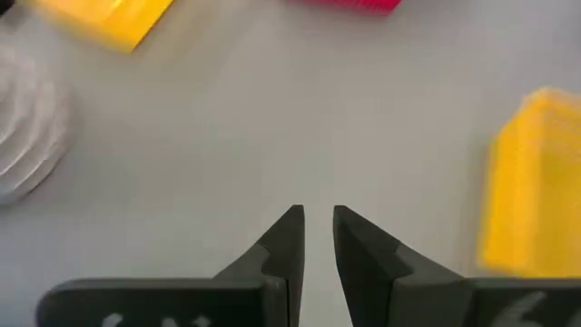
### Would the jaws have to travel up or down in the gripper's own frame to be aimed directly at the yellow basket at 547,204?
down

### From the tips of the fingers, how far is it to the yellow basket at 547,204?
30.4 cm

